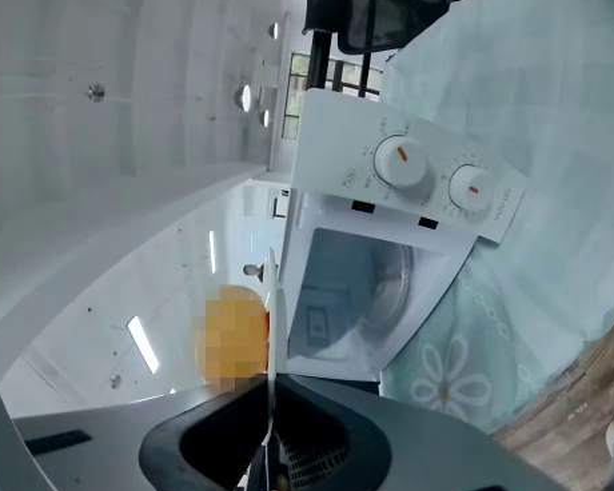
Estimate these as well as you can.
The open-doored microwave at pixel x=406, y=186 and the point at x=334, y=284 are 46 cm apart.
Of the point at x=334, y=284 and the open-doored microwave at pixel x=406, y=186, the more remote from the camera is the point at x=334, y=284.
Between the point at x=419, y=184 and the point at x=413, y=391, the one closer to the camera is the point at x=419, y=184.
